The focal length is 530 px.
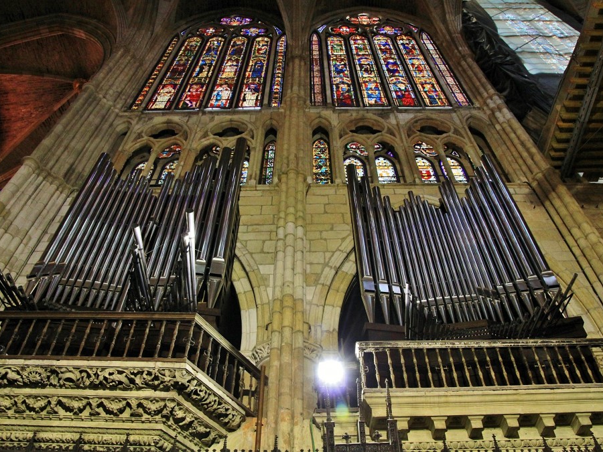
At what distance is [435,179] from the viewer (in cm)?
1166

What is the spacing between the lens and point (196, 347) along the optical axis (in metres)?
5.71

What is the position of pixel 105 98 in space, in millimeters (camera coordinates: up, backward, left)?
(3203, -13150, 4932)

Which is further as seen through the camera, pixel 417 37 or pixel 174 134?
pixel 417 37

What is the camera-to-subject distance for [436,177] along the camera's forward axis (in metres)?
11.7

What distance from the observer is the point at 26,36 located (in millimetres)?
16720

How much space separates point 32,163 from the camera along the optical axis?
10122 mm

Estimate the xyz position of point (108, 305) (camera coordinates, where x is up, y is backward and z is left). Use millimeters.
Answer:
(-1021, -6754, 2498)

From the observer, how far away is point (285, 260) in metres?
8.24

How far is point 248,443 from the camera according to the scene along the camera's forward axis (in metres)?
6.19

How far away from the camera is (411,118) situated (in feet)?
43.6

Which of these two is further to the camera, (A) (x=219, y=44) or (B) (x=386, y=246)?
(A) (x=219, y=44)

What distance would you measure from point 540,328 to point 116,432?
5354mm

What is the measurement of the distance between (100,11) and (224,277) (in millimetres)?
13285

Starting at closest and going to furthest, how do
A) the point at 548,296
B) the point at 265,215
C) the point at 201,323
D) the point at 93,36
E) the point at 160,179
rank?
the point at 201,323
the point at 548,296
the point at 265,215
the point at 160,179
the point at 93,36

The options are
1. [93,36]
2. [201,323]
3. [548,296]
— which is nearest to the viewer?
[201,323]

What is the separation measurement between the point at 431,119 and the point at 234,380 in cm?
930

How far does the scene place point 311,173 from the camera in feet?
36.5

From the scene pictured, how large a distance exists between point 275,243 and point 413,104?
7.17m

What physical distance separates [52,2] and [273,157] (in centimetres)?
1049

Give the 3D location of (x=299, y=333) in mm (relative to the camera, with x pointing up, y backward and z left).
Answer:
(-1469, -7203, 33)

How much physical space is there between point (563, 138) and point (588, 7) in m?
2.58

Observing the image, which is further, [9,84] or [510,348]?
[9,84]
